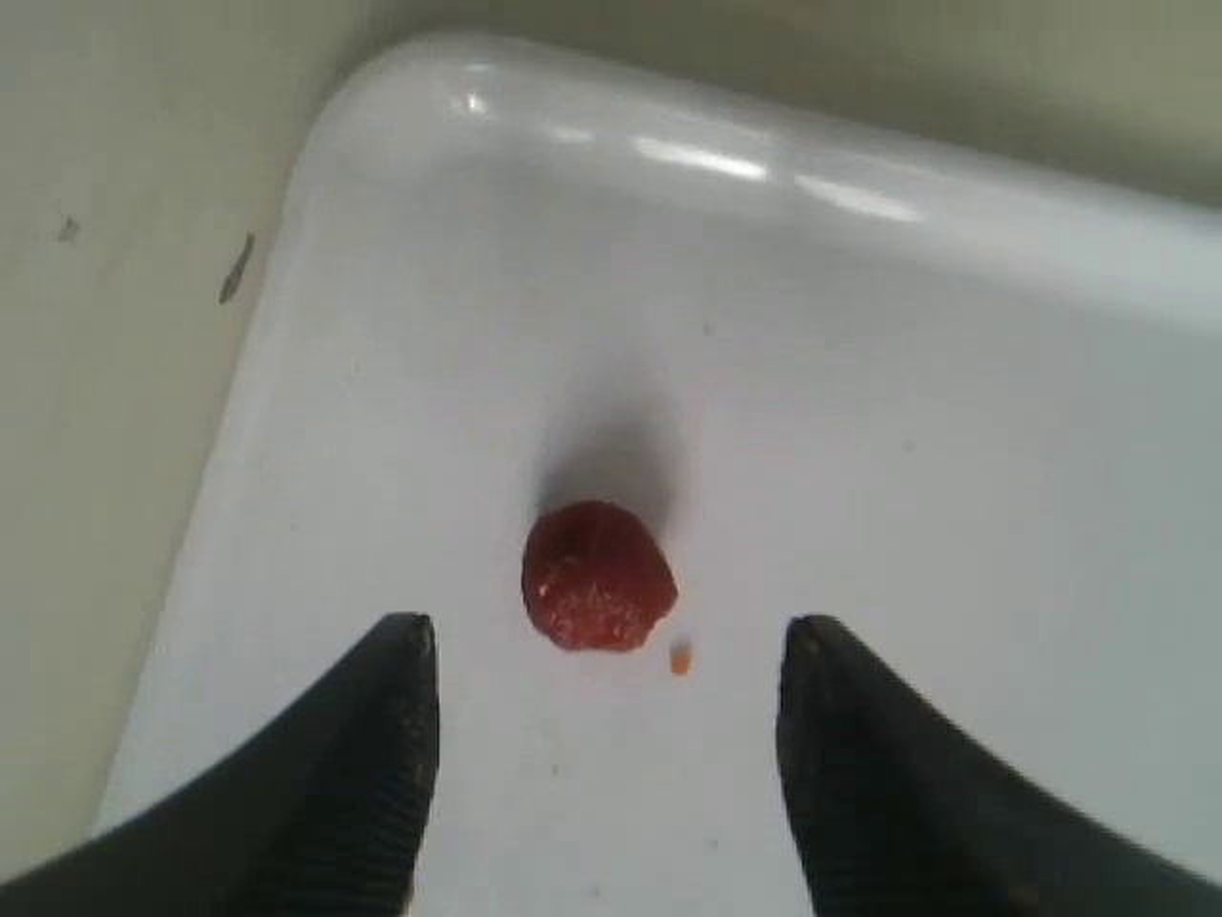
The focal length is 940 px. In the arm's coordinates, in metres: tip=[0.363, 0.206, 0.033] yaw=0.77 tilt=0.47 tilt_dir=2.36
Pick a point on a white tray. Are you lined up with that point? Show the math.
White tray: at (898, 381)
Spot straight below the gripper: (601, 638)
Gap right in the image ≈ 0.057 m
Gap up in the image ≈ 0.047 m
Image right, in the arm's axes = (cos(yaw), sin(yaw)) = (cos(0.77), sin(0.77)) = (0.718, 0.696)
Image up, in the arm's axes = (-sin(yaw), cos(yaw)) = (-0.696, 0.718)
Move = gap right × image right + gap up × image up = 0.057 × (0.718, 0.696) + 0.047 × (-0.696, 0.718) = (0.008, 0.073) m
Goal = tip + move = (0.363, 0.206) + (0.008, 0.073) = (0.371, 0.279) m
Distance to move = √(0.008² + 0.073²) = 0.073 m
Lined up (within 0.02 m)? 0.073 ≥ 0.02, so no
